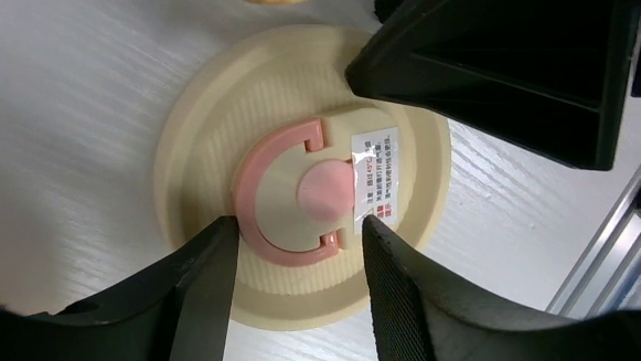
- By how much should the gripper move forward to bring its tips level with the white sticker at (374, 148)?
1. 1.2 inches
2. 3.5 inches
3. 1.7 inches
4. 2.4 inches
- 1
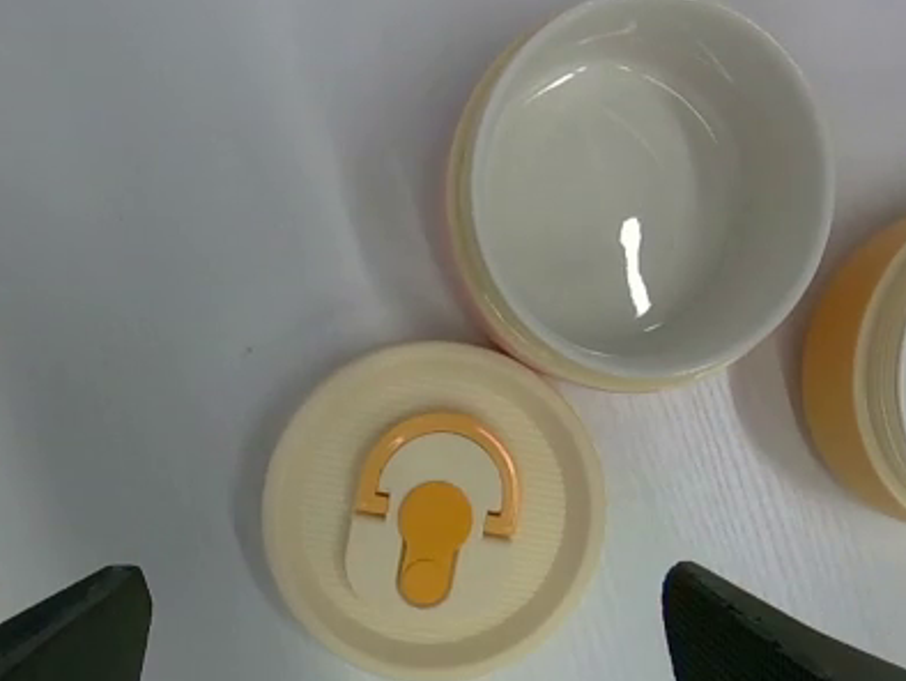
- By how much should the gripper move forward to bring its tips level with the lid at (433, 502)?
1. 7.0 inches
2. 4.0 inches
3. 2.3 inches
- 2
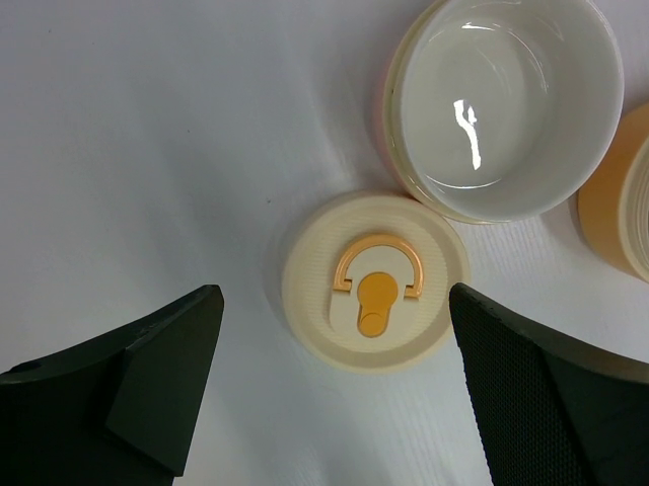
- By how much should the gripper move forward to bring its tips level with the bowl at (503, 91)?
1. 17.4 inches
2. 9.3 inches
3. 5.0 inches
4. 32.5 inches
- 3
